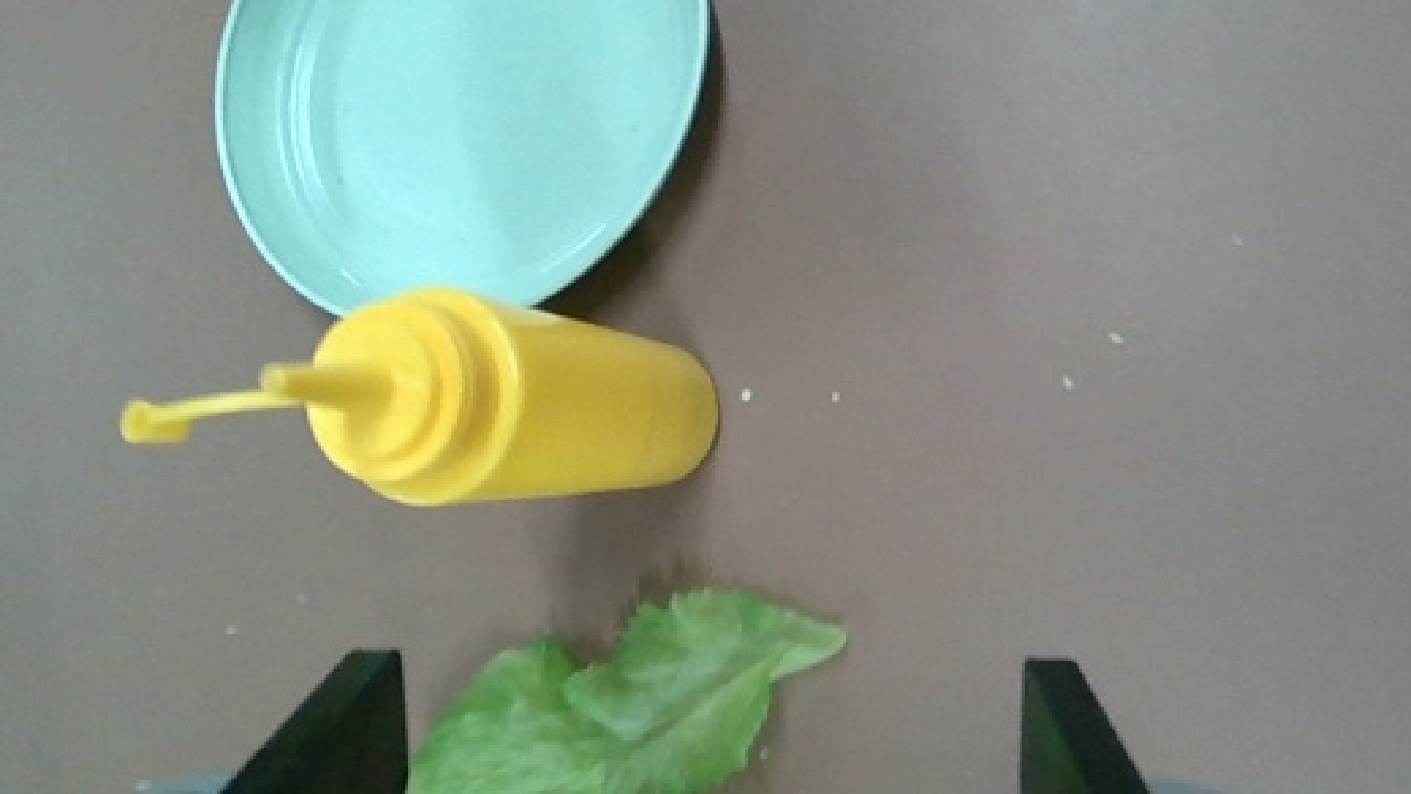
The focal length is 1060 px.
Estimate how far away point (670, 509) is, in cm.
35.4
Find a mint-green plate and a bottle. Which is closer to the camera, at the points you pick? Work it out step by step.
Mint-green plate: at (463, 61), depth ≈ 39.3 cm
Bottle: at (444, 395), depth ≈ 21.3 cm
Compare the depths: 21.3 < 39.3
Closer to the camera: bottle
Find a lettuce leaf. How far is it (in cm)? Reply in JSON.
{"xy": [553, 770], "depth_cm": 33.8}
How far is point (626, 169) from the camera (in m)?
0.365
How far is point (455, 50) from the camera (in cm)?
39.5
